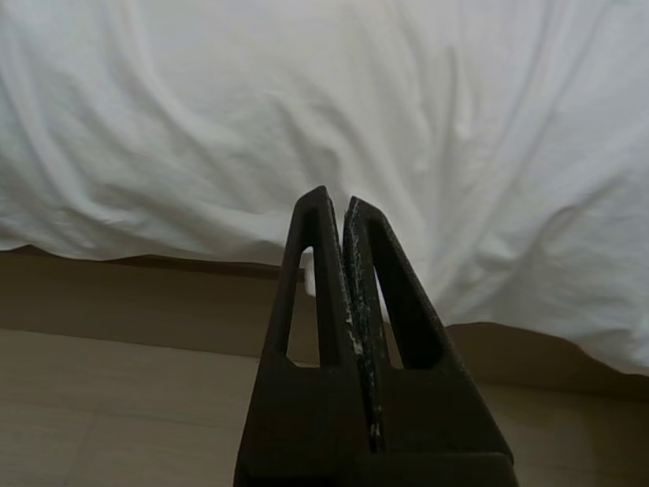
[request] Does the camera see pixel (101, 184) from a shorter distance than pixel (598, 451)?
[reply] Yes
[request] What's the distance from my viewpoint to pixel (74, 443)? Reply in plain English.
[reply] Roughly 75.6 cm.
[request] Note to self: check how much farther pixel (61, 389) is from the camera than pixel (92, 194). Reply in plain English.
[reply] Just about 35.4 cm.
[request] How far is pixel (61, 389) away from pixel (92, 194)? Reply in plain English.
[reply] My estimate is 50.2 cm.
